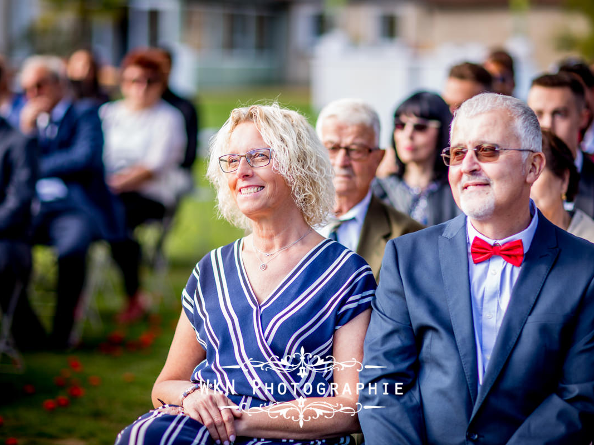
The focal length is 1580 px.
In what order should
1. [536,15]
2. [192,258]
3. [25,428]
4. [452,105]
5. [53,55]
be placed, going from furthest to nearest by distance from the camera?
[536,15], [53,55], [192,258], [452,105], [25,428]

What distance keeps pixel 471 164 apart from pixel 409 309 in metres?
0.54

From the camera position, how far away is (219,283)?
19.5 ft

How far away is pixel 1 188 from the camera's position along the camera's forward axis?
1137cm

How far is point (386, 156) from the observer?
37.9 feet

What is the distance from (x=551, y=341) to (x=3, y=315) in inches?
268

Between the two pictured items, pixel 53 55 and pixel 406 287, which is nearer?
pixel 406 287

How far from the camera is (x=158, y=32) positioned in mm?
75143

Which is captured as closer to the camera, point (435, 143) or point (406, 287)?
point (406, 287)

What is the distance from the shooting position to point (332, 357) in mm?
5660

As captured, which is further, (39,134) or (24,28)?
(24,28)

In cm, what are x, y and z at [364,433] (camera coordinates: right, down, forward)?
(23, 71, 532)

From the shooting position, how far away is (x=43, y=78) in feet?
45.2

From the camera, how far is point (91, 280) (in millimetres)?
14865

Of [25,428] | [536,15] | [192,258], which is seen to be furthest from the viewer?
[536,15]

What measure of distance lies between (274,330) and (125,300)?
10.3m

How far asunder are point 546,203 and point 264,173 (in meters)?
1.78

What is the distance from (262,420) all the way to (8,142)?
6408 mm

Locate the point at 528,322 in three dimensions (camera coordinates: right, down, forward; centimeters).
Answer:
(75, 33, 510)

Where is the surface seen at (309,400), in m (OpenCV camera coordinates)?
(0.04, 0.62, 5.46)

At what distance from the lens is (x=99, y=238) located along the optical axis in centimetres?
1408

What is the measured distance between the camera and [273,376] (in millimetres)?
5586

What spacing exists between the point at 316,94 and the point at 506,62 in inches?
1250
